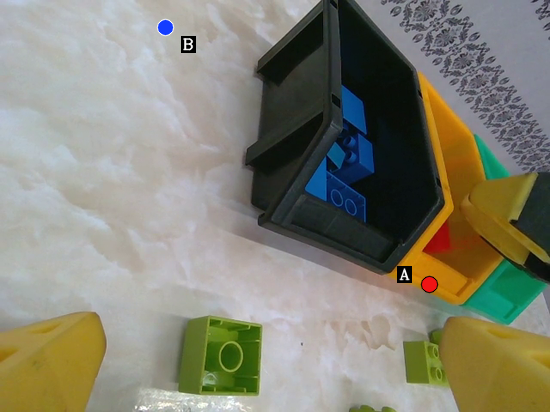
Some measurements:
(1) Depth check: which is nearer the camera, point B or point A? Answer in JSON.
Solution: {"value": "point B"}
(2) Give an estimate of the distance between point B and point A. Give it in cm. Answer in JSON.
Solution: {"value_cm": 27.7}
